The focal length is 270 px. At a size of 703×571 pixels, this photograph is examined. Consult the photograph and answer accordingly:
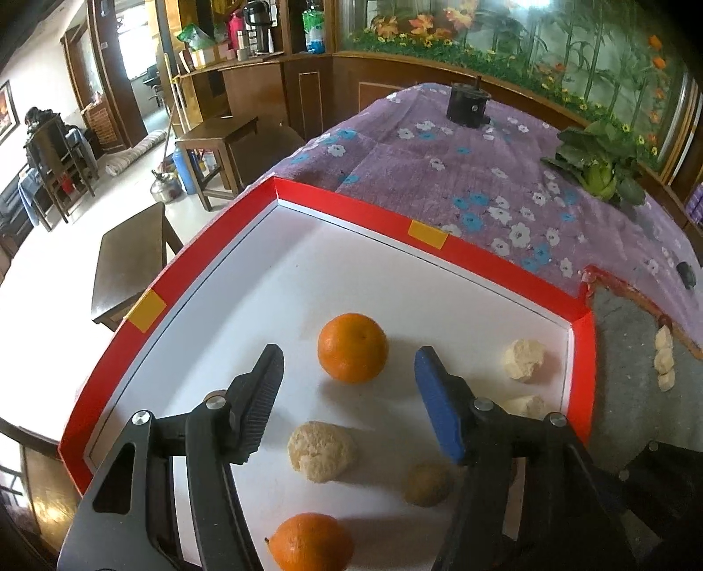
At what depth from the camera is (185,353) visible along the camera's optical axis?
0.451ft

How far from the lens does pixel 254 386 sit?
8.5 centimetres

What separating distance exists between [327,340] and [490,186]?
0.240m

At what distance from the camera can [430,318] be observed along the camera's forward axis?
0.155m

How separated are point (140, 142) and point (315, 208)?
333.4cm

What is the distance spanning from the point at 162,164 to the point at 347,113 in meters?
1.370

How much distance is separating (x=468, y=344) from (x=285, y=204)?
6.60 inches

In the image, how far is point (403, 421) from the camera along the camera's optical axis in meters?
0.121

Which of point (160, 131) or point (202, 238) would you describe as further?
point (160, 131)

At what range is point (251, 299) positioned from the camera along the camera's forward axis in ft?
0.524

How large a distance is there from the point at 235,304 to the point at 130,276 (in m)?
0.589

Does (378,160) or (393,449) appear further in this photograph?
(378,160)

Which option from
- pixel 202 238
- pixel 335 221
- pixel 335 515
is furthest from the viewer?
pixel 335 221

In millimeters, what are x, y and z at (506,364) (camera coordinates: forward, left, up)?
(133, -91, -45)

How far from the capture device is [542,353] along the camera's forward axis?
124 millimetres

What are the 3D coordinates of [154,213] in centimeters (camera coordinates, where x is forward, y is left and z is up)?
(64.0, 58.3, 22.2)

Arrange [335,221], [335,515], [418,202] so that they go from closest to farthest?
[335,515] → [335,221] → [418,202]

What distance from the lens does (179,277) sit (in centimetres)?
14.9

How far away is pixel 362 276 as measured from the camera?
0.560 feet

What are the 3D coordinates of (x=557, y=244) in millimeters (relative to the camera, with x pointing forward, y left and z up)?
(197, -197, 40)

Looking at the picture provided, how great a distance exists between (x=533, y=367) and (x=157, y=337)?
0.227 metres

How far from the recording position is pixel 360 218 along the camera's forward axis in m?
0.185

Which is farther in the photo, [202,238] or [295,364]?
[202,238]
